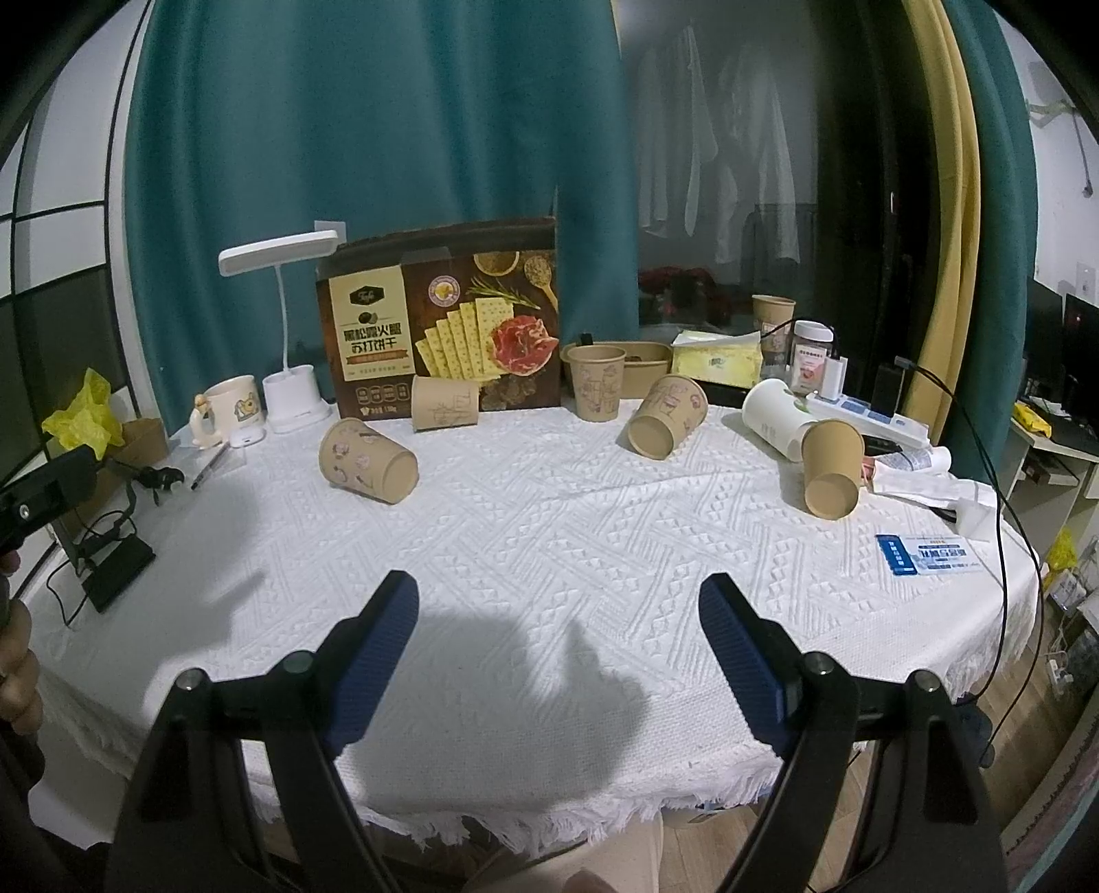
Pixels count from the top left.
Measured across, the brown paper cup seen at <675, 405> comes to two inches.
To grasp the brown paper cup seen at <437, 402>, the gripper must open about three inches.
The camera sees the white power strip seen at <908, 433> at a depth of sixteen inches.
